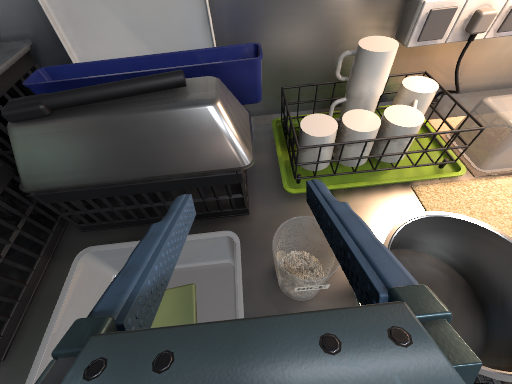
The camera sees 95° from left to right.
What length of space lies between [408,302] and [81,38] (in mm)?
679

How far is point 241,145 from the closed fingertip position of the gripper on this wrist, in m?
0.223

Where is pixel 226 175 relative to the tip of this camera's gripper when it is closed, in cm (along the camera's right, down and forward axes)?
(-4.4, -3.1, 21.8)

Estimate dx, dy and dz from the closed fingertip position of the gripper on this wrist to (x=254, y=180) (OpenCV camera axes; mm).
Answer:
(1, -31, 379)

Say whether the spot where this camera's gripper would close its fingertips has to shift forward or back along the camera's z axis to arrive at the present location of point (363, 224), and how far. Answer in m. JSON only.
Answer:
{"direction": "back", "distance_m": 0.061}

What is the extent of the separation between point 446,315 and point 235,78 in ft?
1.528

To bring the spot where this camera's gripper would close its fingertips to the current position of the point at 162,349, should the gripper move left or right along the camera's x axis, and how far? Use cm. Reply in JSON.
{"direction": "left", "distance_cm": 1.7}

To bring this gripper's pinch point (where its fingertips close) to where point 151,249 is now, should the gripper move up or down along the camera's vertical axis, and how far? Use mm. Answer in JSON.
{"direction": "down", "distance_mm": 22}

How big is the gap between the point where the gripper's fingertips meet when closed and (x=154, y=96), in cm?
28.4

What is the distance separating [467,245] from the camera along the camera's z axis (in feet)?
1.141

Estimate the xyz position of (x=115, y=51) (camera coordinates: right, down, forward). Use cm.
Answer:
(-30.3, -30.3, 50.3)

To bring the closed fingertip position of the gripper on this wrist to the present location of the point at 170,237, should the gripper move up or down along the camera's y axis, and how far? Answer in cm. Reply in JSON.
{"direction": "down", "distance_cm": 1.9}

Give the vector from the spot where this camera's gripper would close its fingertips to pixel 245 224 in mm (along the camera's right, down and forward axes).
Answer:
(-17, 63, 311)

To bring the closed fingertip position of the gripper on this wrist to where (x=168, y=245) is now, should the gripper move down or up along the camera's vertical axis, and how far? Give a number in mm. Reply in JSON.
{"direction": "down", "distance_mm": 22}

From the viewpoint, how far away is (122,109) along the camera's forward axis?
0.342 m

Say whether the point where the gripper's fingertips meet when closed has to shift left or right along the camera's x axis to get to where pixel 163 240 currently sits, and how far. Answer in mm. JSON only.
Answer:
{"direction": "left", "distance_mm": 41}

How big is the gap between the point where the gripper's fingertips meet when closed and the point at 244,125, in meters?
0.278

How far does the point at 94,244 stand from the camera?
47.8cm

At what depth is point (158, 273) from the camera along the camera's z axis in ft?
0.333

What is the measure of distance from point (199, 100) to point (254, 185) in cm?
24.4
